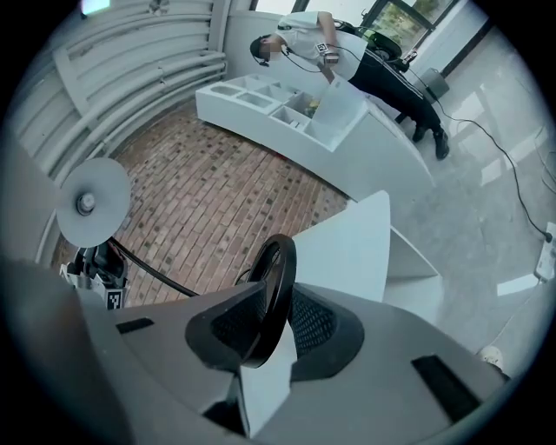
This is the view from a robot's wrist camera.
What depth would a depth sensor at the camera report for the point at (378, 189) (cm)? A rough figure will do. 85 cm
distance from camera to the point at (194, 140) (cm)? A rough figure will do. 85 cm
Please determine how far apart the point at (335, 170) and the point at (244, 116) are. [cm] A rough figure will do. 76 cm
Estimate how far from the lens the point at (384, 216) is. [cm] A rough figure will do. 22 cm
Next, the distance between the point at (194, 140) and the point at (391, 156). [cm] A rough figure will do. 141 cm
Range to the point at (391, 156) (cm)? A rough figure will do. 61 cm
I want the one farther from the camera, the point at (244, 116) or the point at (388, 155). the point at (244, 116)
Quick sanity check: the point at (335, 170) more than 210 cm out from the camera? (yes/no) no
